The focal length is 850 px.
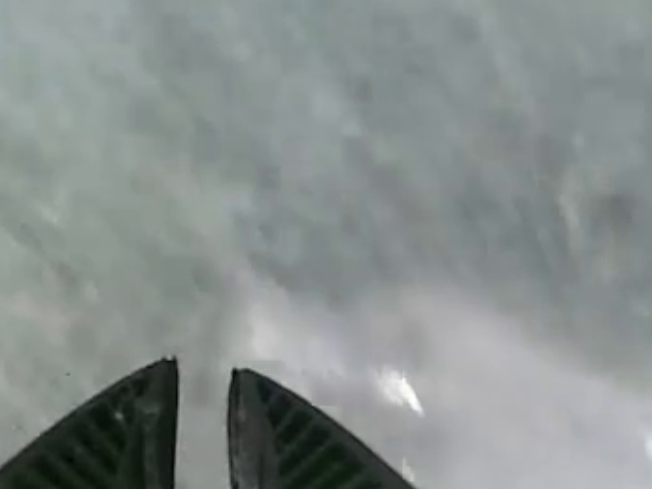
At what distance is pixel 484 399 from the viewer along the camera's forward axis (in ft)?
0.55

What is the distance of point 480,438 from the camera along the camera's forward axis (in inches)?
6.73

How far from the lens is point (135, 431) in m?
0.12

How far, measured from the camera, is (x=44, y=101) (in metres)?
0.14

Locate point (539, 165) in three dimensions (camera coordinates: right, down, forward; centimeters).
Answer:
(3.7, -1.4, 15.2)

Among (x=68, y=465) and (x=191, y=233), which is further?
(x=191, y=233)

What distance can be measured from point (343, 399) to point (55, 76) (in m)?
0.08

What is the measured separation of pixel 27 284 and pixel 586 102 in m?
0.10

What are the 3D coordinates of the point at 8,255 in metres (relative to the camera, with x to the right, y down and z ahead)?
(-0.055, 0.002, 0.146)

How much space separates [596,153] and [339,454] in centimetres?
7.4

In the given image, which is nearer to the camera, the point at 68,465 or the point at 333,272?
the point at 68,465

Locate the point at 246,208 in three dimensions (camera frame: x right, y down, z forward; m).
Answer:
(-0.014, -0.006, 0.148)

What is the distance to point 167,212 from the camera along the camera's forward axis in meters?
0.15

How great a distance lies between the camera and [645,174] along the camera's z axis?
0.15m

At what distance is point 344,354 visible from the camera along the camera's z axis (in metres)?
0.16

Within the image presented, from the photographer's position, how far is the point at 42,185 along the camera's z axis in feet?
0.47

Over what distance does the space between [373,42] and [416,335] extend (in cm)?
5.5

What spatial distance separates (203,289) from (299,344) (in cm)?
2.1

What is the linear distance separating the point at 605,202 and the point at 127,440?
0.09 m

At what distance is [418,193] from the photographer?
0.495ft
